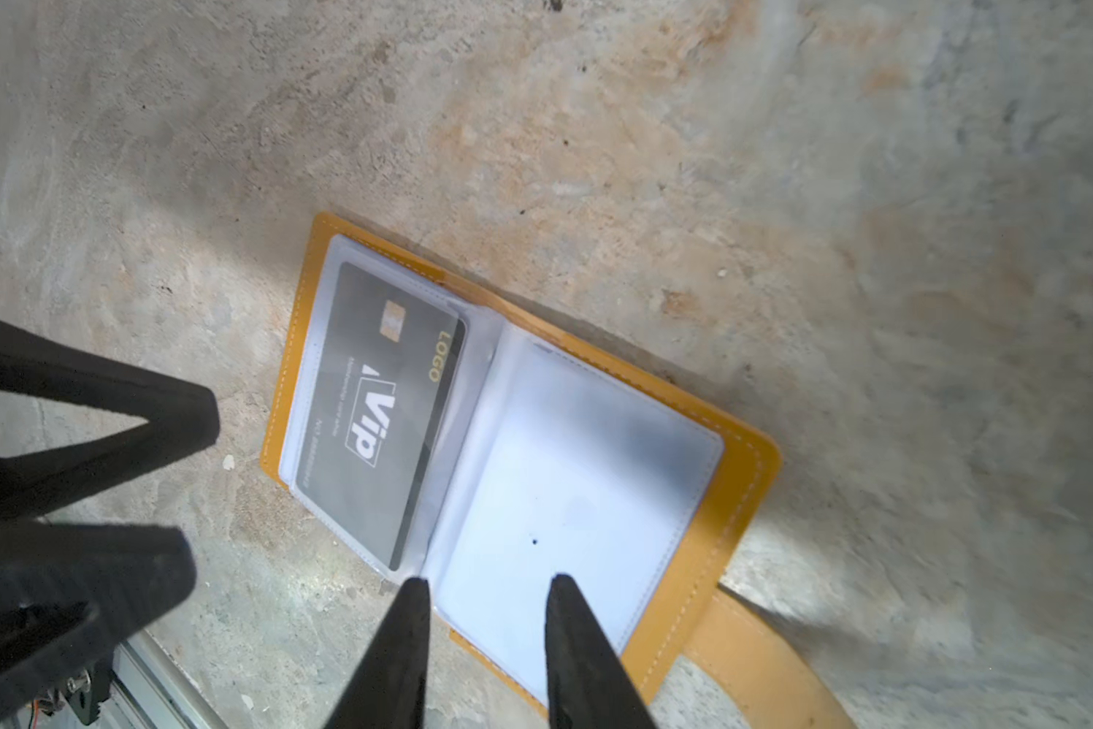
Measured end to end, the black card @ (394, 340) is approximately 9.1 cm.
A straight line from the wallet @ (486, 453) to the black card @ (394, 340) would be 4.8 cm long.
